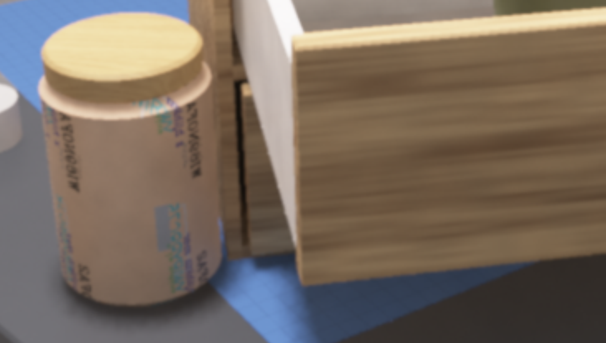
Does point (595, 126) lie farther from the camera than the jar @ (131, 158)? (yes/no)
No.
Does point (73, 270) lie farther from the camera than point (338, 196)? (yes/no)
Yes.
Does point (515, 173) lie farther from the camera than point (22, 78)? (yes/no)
No.
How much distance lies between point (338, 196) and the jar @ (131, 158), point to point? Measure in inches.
7.1 inches.
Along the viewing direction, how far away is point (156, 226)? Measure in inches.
24.6 inches.
